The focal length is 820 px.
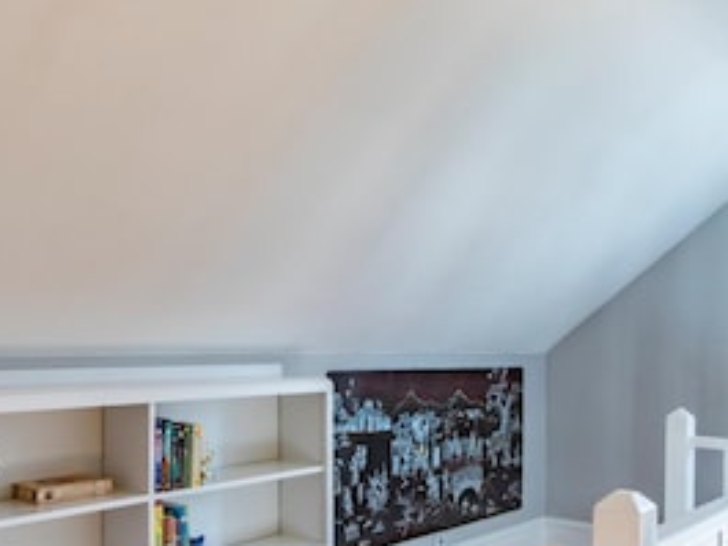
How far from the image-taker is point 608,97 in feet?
9.76

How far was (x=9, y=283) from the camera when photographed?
2267mm

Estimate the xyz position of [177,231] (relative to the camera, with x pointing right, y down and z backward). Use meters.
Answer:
(-0.54, -0.11, -2.42)

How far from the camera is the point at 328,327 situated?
3.37 metres

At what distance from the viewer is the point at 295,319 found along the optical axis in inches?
125

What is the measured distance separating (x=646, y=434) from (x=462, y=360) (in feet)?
3.76

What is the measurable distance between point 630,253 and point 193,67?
9.44ft

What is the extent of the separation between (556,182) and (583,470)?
218 centimetres

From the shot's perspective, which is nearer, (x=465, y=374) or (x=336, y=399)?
(x=336, y=399)

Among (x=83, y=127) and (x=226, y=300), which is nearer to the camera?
(x=83, y=127)

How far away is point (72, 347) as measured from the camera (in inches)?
106

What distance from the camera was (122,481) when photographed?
2.70 meters

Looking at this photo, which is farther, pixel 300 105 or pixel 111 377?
pixel 111 377

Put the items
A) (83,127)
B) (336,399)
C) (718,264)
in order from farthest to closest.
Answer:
(718,264)
(336,399)
(83,127)

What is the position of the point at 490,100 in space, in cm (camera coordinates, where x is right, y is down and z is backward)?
(41, -54, -267)

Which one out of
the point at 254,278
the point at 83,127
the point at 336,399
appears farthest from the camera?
the point at 336,399

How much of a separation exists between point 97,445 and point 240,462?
0.65 metres

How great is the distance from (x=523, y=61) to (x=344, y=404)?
176 cm

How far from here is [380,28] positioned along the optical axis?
2.20 m

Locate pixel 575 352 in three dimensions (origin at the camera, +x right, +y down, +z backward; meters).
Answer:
(1.27, 0.49, -4.84)

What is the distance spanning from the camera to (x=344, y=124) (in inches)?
95.4

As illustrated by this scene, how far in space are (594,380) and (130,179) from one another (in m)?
3.34

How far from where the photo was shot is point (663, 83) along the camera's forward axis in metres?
3.05
